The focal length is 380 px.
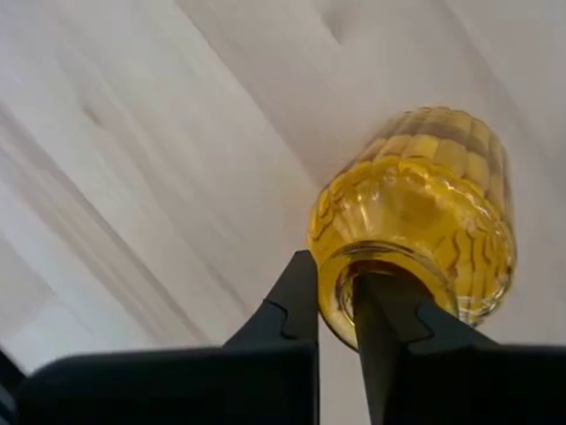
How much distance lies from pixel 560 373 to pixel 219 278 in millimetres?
172

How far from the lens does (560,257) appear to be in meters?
0.183

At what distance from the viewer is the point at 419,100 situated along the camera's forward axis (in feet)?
0.572

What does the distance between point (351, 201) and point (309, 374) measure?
7.4 centimetres

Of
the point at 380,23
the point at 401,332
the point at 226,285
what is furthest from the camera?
the point at 226,285

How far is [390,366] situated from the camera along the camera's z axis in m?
0.069

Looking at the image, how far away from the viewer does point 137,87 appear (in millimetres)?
181

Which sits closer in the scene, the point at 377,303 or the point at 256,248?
the point at 377,303

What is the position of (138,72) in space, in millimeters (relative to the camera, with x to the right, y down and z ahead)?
(-66, -64, 180)

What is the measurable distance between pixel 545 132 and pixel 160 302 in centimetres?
20.5

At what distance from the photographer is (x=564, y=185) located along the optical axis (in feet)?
0.580

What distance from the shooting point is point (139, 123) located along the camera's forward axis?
0.604 ft

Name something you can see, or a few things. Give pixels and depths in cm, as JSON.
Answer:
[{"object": "yellow vase", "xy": [419, 213], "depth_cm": 9.9}]

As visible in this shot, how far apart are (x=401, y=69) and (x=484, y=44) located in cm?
3.8

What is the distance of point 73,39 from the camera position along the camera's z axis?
17.9cm

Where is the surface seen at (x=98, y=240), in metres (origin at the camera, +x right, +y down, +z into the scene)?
(-0.092, 0.014, 0.196)

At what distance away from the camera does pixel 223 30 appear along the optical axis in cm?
17.4

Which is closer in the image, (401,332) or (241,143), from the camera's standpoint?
(401,332)
